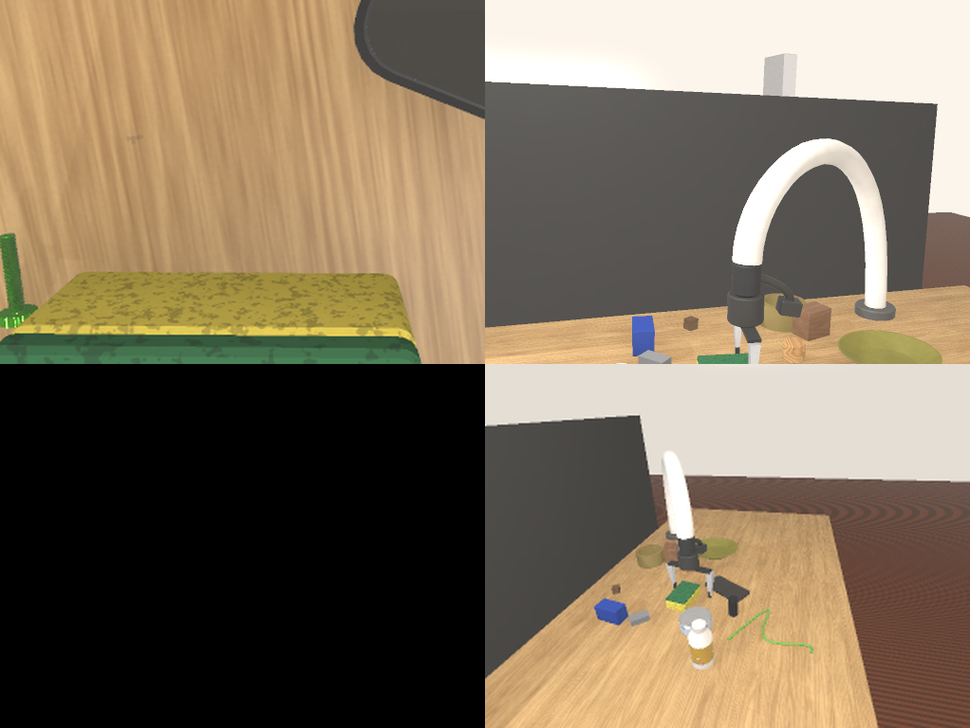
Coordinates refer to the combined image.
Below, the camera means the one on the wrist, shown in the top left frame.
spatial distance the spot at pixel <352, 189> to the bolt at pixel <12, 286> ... 0.07 m
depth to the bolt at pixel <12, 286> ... 0.13 m
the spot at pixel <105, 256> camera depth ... 0.13 m
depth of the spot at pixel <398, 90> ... 0.12 m
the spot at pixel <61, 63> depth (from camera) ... 0.12 m
